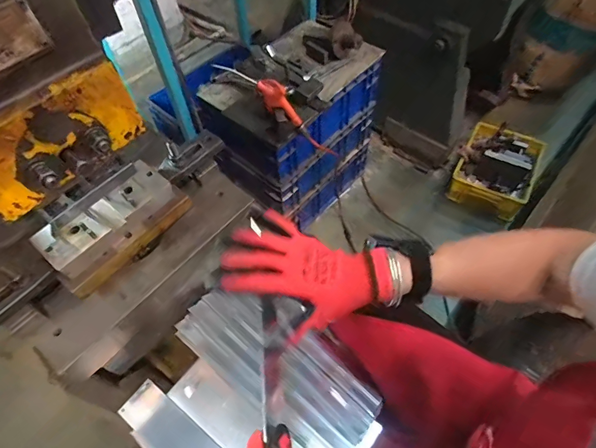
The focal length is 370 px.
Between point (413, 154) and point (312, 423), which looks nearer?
point (312, 423)

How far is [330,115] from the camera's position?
1.061 metres

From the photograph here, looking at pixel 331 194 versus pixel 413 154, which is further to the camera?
pixel 413 154

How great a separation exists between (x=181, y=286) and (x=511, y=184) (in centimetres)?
124.0

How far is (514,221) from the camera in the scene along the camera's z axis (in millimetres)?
1253

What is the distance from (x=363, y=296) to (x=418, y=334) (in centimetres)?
21.2

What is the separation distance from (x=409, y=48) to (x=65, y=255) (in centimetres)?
112.1

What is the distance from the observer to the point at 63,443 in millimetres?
1196

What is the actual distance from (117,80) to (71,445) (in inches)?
51.92

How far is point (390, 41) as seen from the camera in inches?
47.85

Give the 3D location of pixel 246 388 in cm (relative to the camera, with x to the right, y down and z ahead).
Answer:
(-7.8, 24.6, 56.0)

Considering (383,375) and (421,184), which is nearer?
(383,375)

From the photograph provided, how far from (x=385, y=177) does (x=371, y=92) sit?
0.418 meters

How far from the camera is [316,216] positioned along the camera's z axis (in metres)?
1.375

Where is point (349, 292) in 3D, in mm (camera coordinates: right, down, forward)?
(52, 71, 382)

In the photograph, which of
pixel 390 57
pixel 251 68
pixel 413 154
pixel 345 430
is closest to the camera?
pixel 345 430

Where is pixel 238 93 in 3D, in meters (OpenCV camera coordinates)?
(-0.159, -0.349, 1.002)

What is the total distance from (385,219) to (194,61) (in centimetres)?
126.8

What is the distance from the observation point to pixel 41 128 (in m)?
0.339

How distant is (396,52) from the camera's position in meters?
1.235

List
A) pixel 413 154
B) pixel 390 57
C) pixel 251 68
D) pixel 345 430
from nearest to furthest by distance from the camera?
pixel 345 430 < pixel 251 68 < pixel 390 57 < pixel 413 154

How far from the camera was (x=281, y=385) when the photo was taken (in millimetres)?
546

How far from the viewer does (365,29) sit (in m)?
1.263
